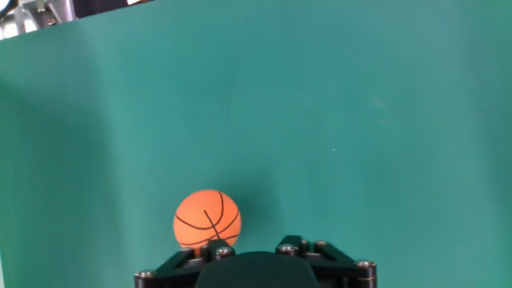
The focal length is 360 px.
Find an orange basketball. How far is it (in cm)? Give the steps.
Pixel: (206, 218)
Edges: (174, 220), (240, 216)
Size in the image = sqrt((240 - 174)^2 + (220 - 216)^2) = 66 px
True size: about 5.9 cm
Depth = focal length * true size / size in the image = 360 * 5.9 / 66 = 32.2 cm
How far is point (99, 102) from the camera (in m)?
0.38
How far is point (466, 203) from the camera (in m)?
0.35
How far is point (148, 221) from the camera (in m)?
0.37
